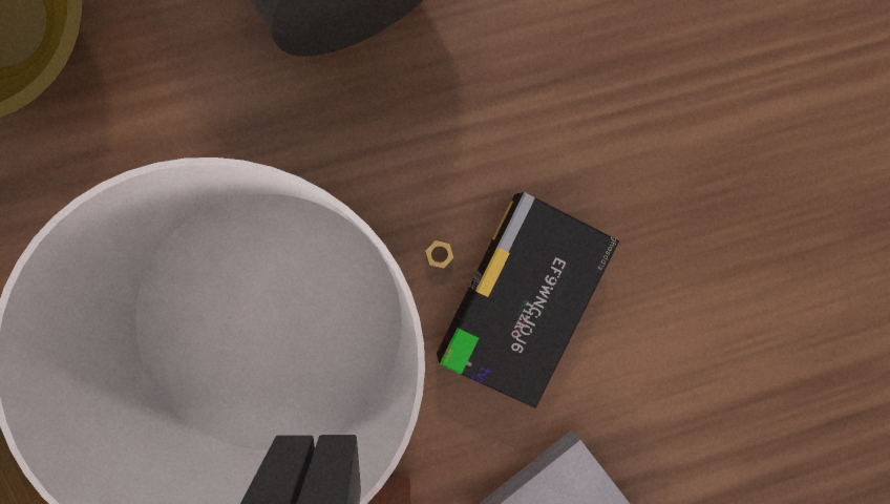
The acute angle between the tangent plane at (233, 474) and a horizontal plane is 84 degrees.
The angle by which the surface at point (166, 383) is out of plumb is 90 degrees.
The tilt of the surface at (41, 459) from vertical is 3 degrees.
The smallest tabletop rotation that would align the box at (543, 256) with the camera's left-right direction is 64 degrees.
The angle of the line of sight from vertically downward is 6 degrees.
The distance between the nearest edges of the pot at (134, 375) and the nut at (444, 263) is 1.3 centimeters.
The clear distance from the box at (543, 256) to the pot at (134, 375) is 1.2 centimeters.
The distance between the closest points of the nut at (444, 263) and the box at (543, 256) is 1.1 centimeters.
